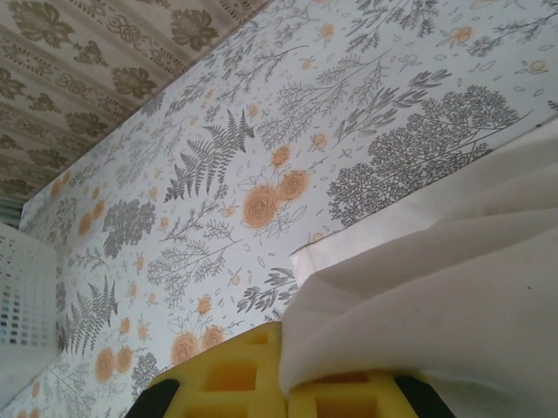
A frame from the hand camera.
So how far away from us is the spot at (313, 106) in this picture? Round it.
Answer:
roughly 35 cm
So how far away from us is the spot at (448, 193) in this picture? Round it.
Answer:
roughly 25 cm
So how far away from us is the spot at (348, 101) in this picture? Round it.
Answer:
roughly 32 cm
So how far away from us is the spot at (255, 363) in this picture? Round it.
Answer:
roughly 7 cm
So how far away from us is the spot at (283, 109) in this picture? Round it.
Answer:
roughly 37 cm
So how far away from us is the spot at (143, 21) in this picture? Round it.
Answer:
roughly 47 cm
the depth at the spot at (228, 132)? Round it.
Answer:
roughly 41 cm
